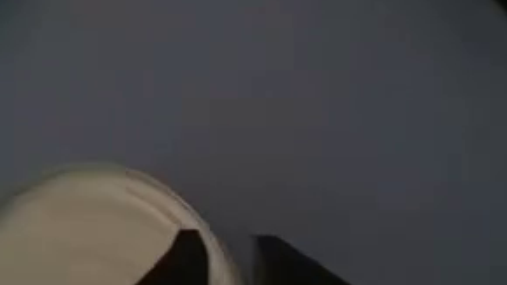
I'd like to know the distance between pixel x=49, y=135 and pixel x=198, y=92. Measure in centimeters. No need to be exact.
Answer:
5 cm
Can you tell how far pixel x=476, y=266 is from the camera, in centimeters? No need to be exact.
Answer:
16 cm
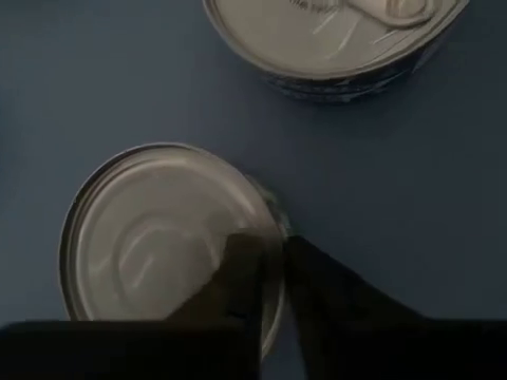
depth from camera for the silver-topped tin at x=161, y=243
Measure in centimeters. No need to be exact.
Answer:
11 cm
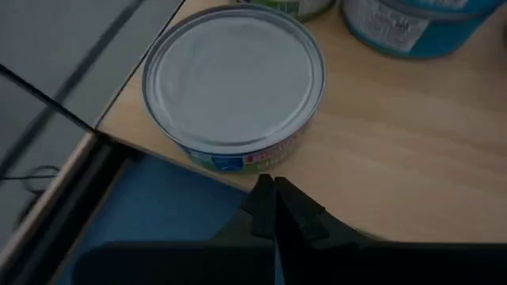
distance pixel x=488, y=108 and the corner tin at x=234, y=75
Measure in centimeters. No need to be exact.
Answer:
15 cm
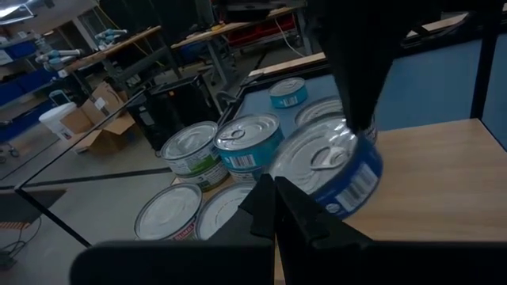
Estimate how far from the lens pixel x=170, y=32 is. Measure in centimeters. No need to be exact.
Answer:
379 cm
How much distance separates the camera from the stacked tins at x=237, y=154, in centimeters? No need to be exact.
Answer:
30 cm
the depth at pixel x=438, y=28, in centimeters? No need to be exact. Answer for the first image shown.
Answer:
19 cm
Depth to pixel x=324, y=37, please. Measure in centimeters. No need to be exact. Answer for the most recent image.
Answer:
16 cm
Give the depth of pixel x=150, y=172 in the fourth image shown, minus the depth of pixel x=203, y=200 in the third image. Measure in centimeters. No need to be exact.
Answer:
214 cm
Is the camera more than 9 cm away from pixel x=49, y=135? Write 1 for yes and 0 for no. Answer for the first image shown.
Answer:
1
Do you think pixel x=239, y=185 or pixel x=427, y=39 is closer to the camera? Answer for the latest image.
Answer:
pixel x=239, y=185
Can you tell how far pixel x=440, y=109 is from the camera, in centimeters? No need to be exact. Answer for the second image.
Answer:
12 cm
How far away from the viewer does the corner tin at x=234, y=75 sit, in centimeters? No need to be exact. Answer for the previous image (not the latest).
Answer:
12 cm
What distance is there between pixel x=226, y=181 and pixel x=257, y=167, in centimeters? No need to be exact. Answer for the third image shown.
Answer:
2 cm
